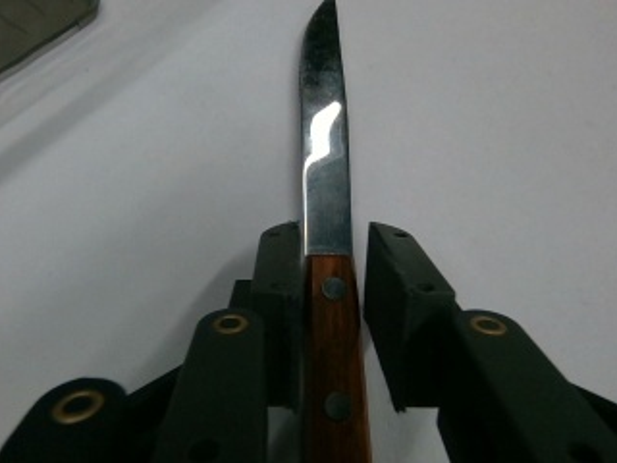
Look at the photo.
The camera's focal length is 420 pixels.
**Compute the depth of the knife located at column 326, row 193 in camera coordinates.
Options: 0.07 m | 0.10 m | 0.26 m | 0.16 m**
0.10 m

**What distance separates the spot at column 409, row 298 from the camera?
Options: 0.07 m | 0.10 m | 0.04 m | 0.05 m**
0.07 m

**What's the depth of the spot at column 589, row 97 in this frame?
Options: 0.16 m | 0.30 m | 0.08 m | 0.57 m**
0.16 m

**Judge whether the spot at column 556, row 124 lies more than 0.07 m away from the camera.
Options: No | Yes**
Yes

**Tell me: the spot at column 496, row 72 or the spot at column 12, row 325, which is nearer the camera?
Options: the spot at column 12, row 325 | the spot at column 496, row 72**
the spot at column 12, row 325

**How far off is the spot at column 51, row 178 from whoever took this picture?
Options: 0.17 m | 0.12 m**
0.12 m

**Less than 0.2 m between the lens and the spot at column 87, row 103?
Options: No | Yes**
Yes

